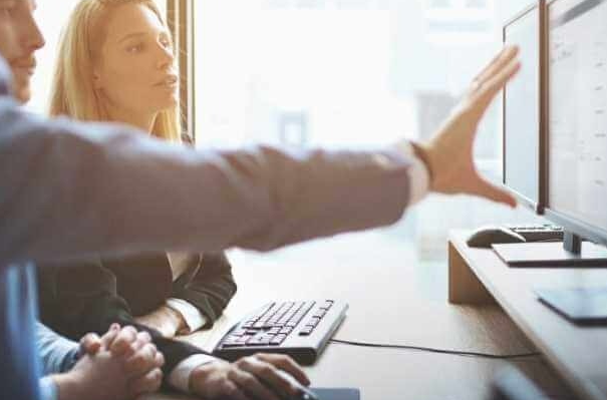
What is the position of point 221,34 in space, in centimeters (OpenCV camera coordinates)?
(-28, -57, 297)

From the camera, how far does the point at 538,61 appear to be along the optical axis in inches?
60.0

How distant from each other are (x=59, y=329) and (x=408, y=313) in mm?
672

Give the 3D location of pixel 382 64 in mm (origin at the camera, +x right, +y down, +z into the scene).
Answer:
(269, -460, 2961)

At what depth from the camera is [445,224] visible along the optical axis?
3.02 metres

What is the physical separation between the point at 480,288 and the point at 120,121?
2.73 ft

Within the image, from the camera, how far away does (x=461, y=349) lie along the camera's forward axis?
1426 millimetres

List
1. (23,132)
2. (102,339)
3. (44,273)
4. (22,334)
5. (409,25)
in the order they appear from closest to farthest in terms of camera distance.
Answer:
(23,132) < (22,334) < (102,339) < (44,273) < (409,25)

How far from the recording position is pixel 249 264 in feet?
8.19

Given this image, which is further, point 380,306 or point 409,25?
point 409,25

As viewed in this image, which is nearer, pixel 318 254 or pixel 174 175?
pixel 174 175

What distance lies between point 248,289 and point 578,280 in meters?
0.87

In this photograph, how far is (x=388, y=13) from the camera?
9.61 ft

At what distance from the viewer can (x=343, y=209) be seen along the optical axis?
0.73m

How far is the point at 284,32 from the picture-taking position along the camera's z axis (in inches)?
117

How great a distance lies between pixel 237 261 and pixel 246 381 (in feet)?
4.94

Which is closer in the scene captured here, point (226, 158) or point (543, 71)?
point (226, 158)

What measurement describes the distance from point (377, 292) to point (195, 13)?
52.8 inches

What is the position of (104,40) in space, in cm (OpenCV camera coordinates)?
(-41, -33, 178)

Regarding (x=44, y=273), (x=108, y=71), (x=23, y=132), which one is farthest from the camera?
(x=108, y=71)

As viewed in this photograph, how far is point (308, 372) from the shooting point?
1.26 m

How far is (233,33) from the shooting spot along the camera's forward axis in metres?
2.97

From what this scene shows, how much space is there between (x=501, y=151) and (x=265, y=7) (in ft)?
4.19
